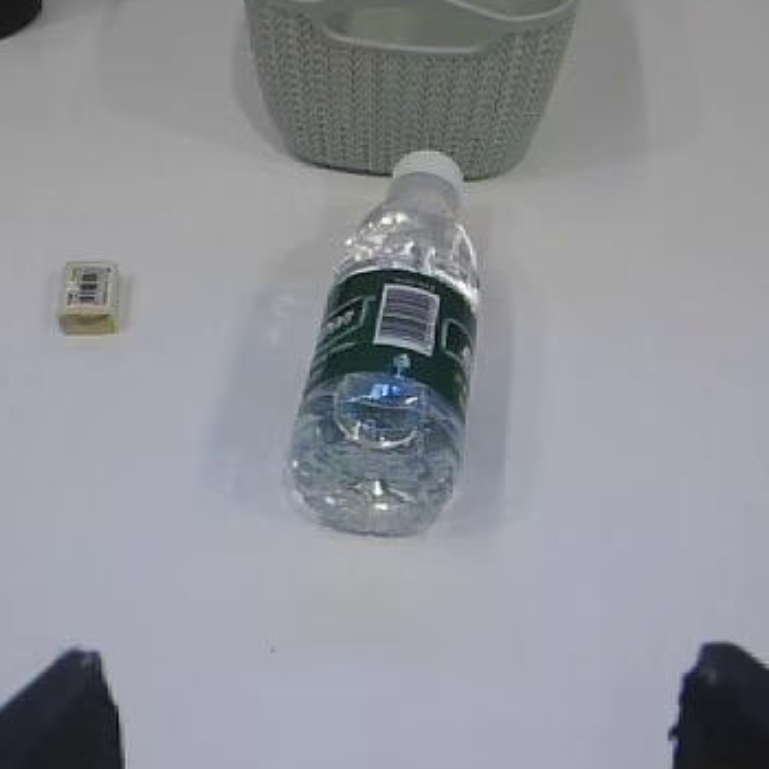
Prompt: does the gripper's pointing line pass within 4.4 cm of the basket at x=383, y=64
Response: Yes

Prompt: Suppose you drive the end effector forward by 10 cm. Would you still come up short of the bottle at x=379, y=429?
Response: Yes

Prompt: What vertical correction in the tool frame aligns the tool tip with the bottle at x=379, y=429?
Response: Down: 68 mm

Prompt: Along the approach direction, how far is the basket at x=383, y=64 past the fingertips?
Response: 390 mm

